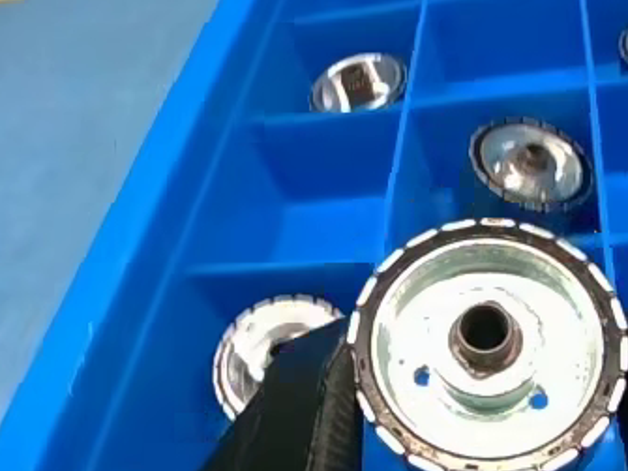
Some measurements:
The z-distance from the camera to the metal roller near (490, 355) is 8.9 centimetres.
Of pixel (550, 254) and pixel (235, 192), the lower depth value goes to pixel (550, 254).
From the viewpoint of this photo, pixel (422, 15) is 22.7 centimetres away.
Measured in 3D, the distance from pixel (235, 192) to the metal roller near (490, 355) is 12.9 centimetres.
